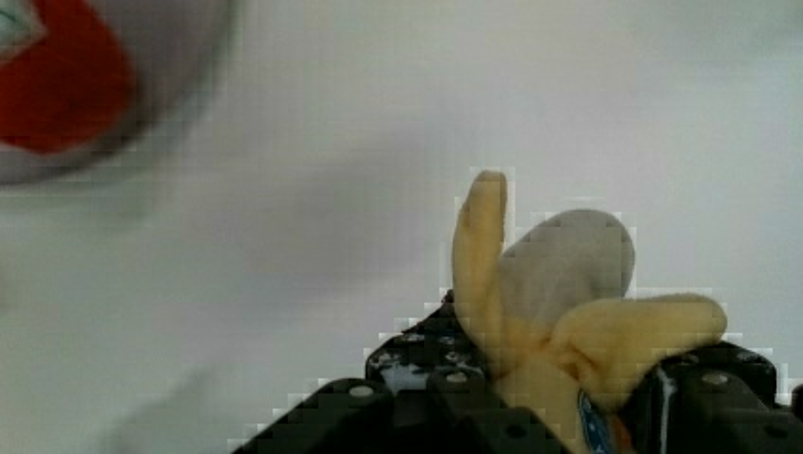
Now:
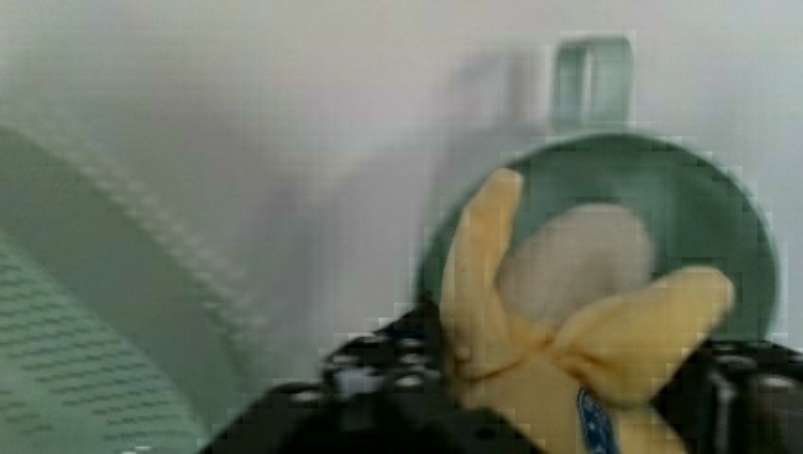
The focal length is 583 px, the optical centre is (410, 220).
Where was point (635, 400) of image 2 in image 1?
moved
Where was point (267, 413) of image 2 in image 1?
on the gripper
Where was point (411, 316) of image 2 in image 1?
on the gripper
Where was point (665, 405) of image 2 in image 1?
on the gripper
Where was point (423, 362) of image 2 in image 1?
on the gripper
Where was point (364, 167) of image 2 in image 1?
out of view
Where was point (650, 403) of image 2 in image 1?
on the gripper
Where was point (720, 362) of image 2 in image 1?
on the gripper
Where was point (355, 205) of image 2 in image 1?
out of view
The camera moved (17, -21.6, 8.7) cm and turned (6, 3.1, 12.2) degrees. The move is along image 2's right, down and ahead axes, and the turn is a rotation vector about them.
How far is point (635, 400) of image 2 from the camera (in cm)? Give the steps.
Same point in image 1: it moved, so can't triangulate
Depth ≈ 13.2 cm
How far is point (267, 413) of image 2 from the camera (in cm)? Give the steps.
Same point in image 1: it moves with the camera, so can't triangulate
Depth ≈ 9.8 cm
